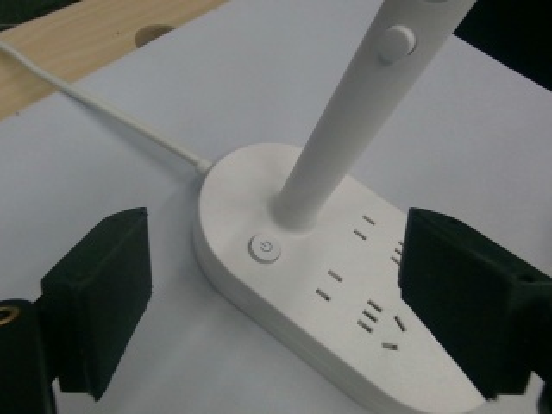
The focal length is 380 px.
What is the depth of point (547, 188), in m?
0.306
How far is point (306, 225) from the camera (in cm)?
19.2
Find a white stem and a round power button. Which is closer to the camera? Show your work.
White stem: at (357, 111), depth: about 12.9 cm
Round power button: at (264, 249), depth: about 18.5 cm
Comparison: 12.9 < 18.5
Answer: white stem
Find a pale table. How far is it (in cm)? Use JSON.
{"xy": [49, 199], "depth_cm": 21.0}
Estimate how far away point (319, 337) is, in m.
0.170
